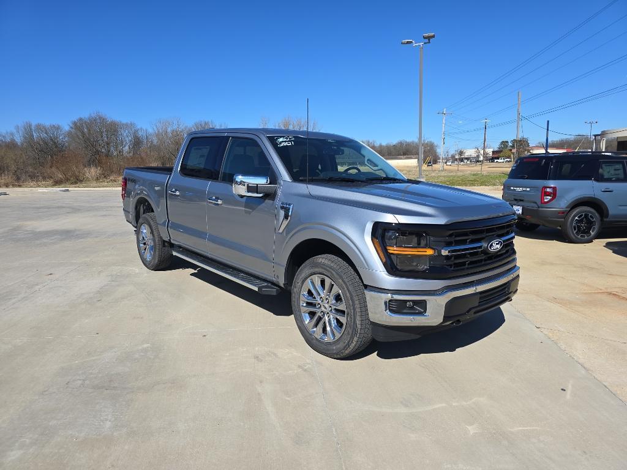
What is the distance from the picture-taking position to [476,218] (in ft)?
11.3

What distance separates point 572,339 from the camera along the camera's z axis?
13.7ft

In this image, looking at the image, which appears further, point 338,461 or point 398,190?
point 398,190

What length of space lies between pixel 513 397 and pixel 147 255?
209 inches

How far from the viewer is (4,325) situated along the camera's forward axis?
4449 mm

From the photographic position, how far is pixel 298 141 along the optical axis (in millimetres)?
4660

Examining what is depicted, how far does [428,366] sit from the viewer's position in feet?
12.0

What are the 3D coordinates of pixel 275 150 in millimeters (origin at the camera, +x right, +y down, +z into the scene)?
(-378, -846, 4387)

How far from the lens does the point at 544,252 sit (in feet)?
26.3

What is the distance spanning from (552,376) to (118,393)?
334cm

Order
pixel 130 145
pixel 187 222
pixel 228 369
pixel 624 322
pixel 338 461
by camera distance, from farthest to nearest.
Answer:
pixel 130 145 → pixel 187 222 → pixel 624 322 → pixel 228 369 → pixel 338 461

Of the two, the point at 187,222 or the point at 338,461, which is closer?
the point at 338,461

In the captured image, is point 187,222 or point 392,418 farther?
point 187,222

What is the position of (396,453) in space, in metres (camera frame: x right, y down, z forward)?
(0.49, 1.29, 2.59)

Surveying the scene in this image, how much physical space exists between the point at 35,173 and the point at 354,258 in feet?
124

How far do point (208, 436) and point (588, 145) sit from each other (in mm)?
91742

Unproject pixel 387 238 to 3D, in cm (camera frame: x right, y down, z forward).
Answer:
(55, 3, 325)

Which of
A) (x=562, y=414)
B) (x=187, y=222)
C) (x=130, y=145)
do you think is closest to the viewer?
(x=562, y=414)

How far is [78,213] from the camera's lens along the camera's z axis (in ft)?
46.1

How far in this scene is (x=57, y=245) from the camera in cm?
854

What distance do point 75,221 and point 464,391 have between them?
1171 cm

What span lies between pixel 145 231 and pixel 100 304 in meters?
1.70

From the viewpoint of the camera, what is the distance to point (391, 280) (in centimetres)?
320
